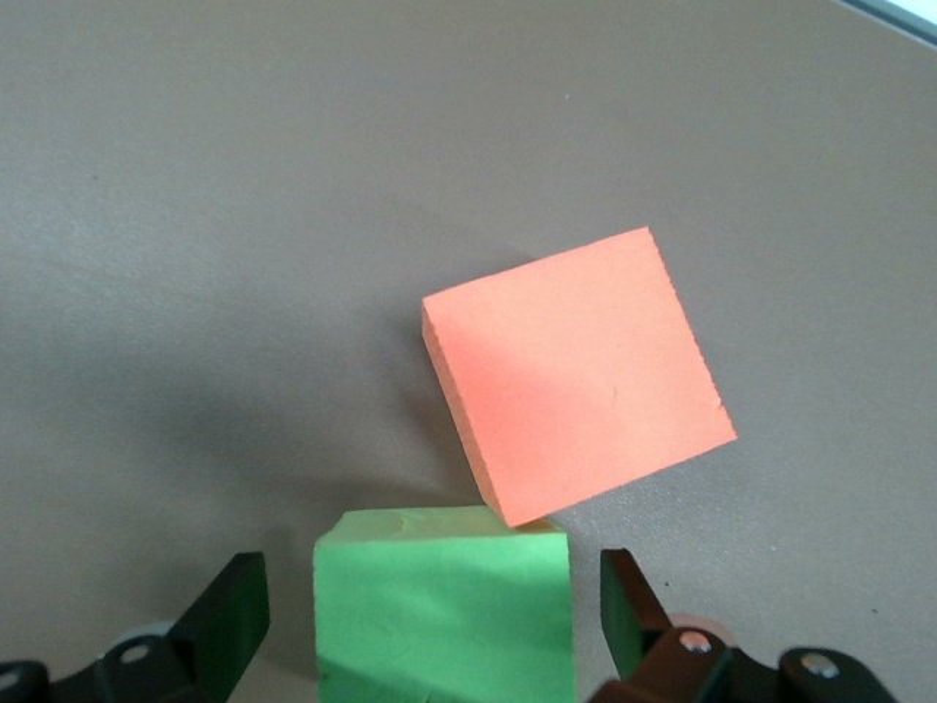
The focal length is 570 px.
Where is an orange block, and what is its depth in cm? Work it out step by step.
Location: (579, 375)
Endpoints: (530, 262), (618, 487)
Size in pixels = √((618 - 530)² + (487 - 262)²) = 242 px
Real size ≈ 5.9 cm
Distance from the camera = focal length × real size / size in pixels = 570 × 5.9 / 242 = 13.9 cm
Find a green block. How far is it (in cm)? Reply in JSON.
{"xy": [438, 593], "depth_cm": 12.9}
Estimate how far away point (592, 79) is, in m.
0.214
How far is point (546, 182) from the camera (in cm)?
20.8
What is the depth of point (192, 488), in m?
0.185
